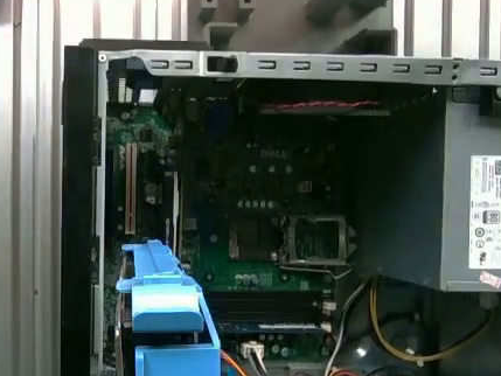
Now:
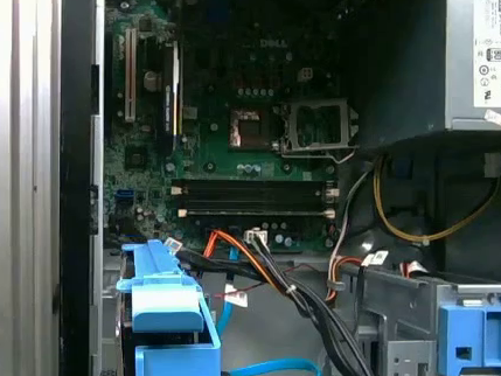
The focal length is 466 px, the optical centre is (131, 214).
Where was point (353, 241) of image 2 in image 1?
[349, 346]
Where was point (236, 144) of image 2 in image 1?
[235, 254]
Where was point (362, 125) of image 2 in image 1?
[359, 246]
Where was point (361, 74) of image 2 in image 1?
[360, 193]
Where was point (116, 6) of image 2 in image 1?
[117, 116]
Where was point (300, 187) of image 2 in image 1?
[297, 297]
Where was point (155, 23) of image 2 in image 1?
[156, 134]
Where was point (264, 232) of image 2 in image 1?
[261, 346]
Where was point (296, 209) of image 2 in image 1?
[292, 321]
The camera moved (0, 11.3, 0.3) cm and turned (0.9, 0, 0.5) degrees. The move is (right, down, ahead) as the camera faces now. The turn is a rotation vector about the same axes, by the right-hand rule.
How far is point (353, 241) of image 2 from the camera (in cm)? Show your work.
Match in image 1: (349, 346)
Lens distortion: small
With the camera's turn undone = (349, 346) rotated by (-0.9, 0, -0.5) degrees = (351, 352)
Disparity in y = 352 - 241 = 111 px
Pixels from centre = 352 - 214 = 138 px
Depth = (focal length × move down - pixels from centre × move ahead) / disparity = (466 × 11.3 - 138 × 0.3) / 111 = (5265.8 - 41.4) / 111 = 5224.4 / 111 = 47.1 cm
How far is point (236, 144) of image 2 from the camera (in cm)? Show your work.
Match in image 1: (235, 254)
Lens distortion: small
With the camera's turn undone = (235, 254) rotated by (-0.9, 0, -0.5) degrees = (236, 260)
Disparity in y = 260 - 144 = 116 px
Pixels from centre = 260 - 214 = 46 px
Depth = (focal length × move down - pixels from centre × move ahead) / disparity = (466 × 11.3 - 46 × 0.3) / 116 = (5265.8 - 13.8) / 116 = 5252 / 116 = 45.3 cm
